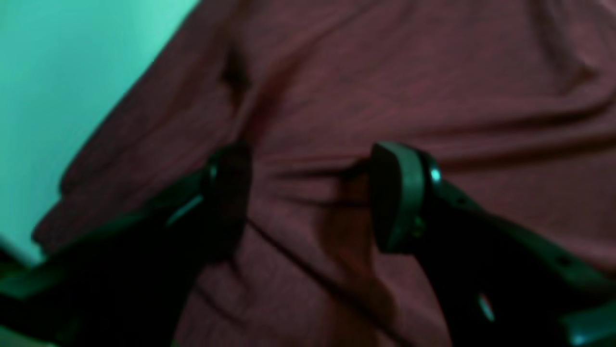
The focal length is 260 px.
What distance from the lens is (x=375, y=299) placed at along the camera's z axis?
125 mm

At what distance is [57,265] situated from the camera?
0.156 feet

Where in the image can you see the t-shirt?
(384,87)

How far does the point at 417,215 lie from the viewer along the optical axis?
80mm
